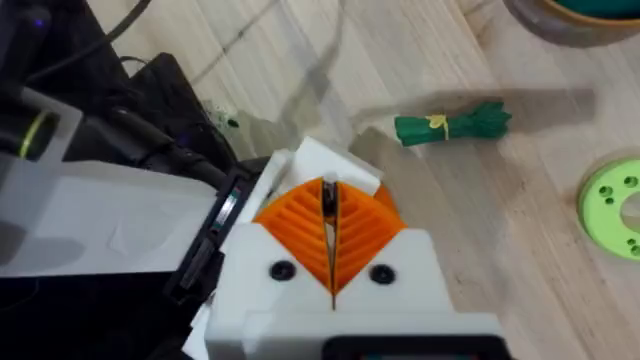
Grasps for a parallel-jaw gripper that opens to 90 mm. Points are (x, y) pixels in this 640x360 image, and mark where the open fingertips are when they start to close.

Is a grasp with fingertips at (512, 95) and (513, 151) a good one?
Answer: No

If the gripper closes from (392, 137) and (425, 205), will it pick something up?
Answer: No

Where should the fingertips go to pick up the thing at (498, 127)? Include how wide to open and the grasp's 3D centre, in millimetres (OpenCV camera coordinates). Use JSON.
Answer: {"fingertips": [[448, 103], [450, 150]], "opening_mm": 44, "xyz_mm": [119, -45, 347]}

